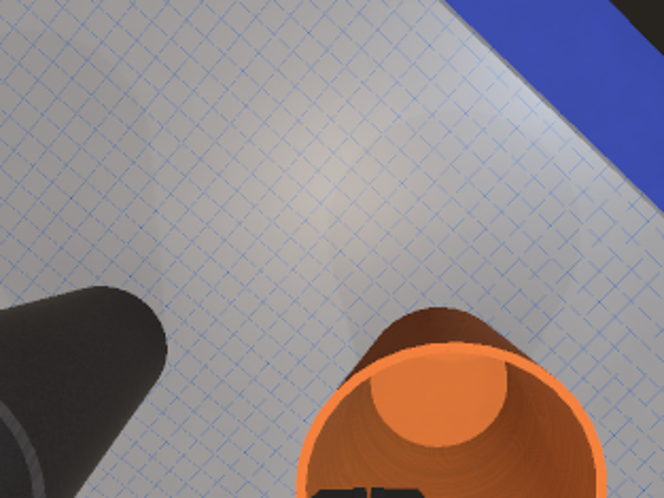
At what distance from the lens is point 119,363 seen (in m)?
0.221

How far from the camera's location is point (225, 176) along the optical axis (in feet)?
0.828

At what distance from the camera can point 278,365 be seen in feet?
0.868

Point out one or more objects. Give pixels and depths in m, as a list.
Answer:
- cup (467,450): 0.250 m

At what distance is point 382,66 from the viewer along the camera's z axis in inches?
9.28

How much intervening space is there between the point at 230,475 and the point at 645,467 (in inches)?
7.23

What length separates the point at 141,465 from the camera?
28.1 centimetres

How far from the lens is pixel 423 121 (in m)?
0.238

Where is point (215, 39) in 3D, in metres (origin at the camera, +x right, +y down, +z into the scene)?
(-0.044, -0.083, 0.243)

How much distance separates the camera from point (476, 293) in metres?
0.247

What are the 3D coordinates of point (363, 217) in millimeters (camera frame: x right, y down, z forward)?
(14, -13, 248)

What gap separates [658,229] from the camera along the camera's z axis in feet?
0.762
